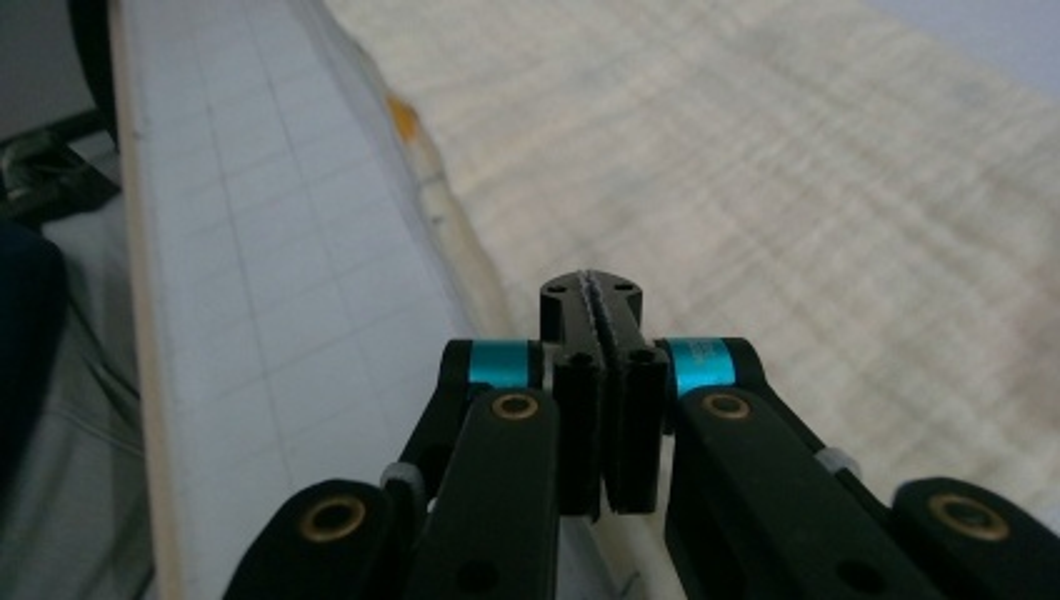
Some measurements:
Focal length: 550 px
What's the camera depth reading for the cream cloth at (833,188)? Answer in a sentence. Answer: Its depth is about 14.6cm.
